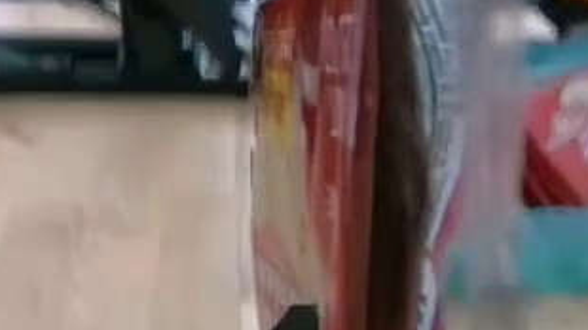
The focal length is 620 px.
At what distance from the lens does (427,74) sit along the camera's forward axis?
0.07 metres

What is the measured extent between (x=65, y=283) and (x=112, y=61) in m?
0.22

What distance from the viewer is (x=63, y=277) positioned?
0.33 metres

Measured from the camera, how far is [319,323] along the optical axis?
0.09 m

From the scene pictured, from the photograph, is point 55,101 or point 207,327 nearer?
point 207,327

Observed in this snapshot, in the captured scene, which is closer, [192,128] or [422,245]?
[422,245]

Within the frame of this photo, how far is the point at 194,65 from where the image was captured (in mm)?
482

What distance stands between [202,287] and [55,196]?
12.2 centimetres

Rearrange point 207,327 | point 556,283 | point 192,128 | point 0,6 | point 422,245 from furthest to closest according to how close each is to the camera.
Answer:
point 0,6 → point 192,128 → point 556,283 → point 207,327 → point 422,245

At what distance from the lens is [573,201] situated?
35.1 cm

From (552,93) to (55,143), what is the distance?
343mm

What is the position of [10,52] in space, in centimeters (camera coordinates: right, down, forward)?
(-21.9, -8.6, 47.1)

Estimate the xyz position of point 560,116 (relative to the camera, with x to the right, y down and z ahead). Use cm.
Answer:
(17.2, -3.0, 40.8)

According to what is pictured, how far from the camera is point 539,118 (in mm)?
410

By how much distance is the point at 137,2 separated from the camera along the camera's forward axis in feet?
1.47

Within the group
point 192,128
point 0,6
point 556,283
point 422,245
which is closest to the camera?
point 422,245

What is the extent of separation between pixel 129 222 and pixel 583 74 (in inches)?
12.69

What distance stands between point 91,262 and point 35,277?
0.102ft

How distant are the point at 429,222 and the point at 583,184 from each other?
12.46 inches

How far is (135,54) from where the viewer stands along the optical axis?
470 mm

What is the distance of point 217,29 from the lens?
0.16 metres

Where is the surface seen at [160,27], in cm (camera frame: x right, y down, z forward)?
(-9.9, -10.0, 45.9)

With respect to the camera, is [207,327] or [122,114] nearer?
[207,327]
